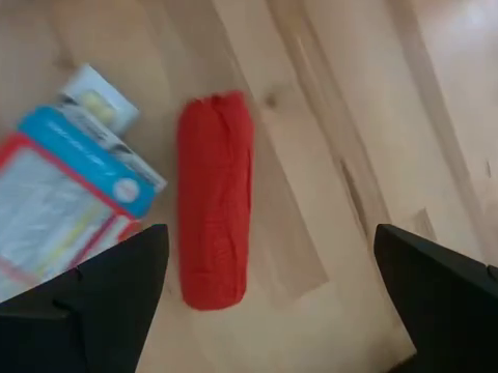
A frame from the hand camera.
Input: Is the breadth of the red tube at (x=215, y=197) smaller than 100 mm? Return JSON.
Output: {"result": true}
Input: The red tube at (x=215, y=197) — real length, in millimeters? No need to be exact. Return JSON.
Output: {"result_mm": 121}
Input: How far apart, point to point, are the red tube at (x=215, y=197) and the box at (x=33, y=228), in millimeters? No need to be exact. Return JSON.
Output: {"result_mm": 87}
